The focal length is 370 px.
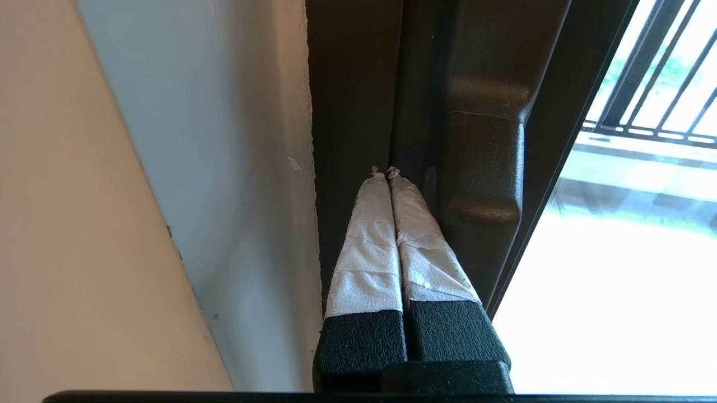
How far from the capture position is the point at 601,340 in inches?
49.16

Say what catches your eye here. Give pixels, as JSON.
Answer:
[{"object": "handle", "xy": [484, 167]}]

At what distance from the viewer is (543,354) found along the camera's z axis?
3.991 ft

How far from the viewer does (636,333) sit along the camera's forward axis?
1268 mm

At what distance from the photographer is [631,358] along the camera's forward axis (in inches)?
47.30

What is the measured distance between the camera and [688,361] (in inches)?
47.12
